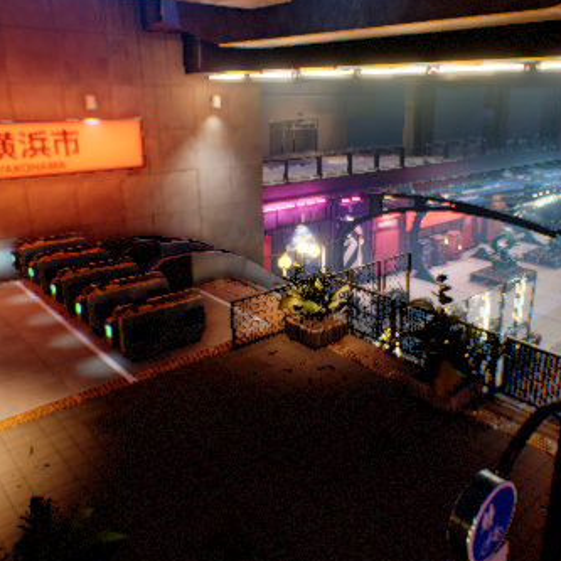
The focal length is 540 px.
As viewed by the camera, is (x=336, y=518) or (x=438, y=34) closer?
(x=336, y=518)

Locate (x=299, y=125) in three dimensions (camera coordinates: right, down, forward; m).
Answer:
(2.20, -16.77, 57.26)

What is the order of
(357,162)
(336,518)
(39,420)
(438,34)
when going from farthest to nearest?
(357,162) → (438,34) → (39,420) → (336,518)

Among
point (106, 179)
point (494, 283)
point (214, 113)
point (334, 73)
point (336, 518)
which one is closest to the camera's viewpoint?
point (336, 518)

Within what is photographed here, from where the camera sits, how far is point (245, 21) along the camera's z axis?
1376 cm

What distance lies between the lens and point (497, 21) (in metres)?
9.25

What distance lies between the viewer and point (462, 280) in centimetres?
3509

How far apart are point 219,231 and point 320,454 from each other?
46.9ft

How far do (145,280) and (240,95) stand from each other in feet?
33.7

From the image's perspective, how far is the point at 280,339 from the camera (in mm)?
12859

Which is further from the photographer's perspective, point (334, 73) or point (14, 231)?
point (14, 231)

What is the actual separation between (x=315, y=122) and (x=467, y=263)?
2544 cm

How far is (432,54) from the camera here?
446 inches

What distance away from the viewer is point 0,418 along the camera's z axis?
1011cm

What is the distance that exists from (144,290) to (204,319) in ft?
6.21

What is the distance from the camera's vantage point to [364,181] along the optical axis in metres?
32.6

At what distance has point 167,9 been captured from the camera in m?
16.5

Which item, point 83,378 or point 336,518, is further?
point 83,378

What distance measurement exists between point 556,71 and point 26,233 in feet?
122

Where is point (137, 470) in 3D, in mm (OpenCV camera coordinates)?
(-2154, 2896, 8590)

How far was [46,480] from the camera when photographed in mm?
8470

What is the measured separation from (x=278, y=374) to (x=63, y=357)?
483cm

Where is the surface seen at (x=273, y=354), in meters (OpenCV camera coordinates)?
(-0.10, 1.62, 12.13)
